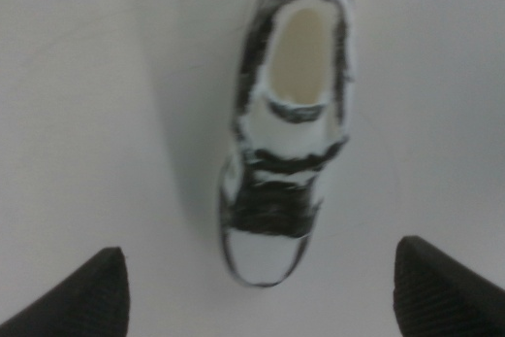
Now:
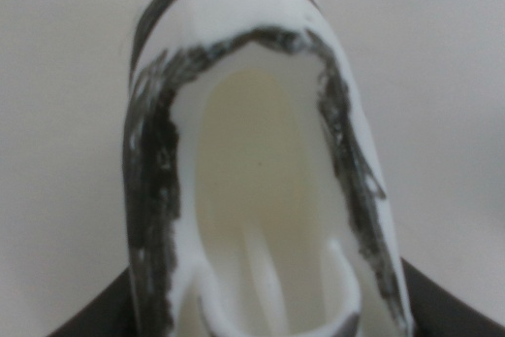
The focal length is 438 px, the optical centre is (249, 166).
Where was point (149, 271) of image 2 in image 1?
on the gripper
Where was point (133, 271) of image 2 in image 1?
on the gripper
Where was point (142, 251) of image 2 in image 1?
on the gripper
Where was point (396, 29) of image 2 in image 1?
out of view
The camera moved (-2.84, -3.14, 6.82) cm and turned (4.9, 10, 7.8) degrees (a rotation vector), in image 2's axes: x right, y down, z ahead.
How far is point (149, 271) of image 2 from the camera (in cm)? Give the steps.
Match in image 1: it moves with the camera, so can't triangulate
Depth ≈ 10.0 cm
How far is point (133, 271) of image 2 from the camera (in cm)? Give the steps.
Match in image 1: it moves with the camera, so can't triangulate
Depth ≈ 9.9 cm
